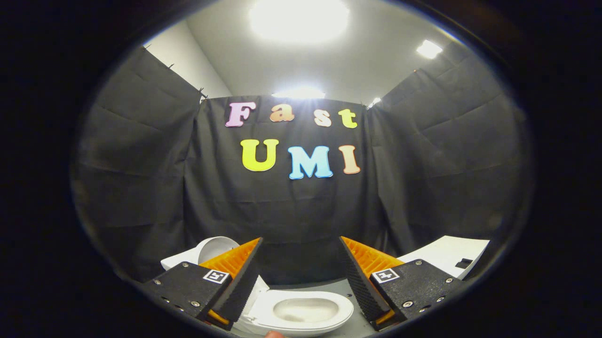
> Is the camera closer to the surface at column 351, row 81 than to the surface at column 388, row 252? Yes or no?
No
> How far away from the viewer does the surface at column 256, row 64 sit? Give it in centimeters. Tell me briefly.
222.1 centimeters.
> What depth would a depth sensor at the camera report for the surface at column 302, row 205? Give it in centimeters. Tell me briefly.
Somewhere near 111.2 centimeters.
> Estimate the distance that separates the surface at column 203, row 161 and the surface at column 302, row 205. Give it in centimeters. Tell me briefly.
Roughly 92.1 centimeters.
> nearer the camera? the surface at column 359, row 93 or the surface at column 270, row 280
Tell me briefly.
Closer: the surface at column 270, row 280
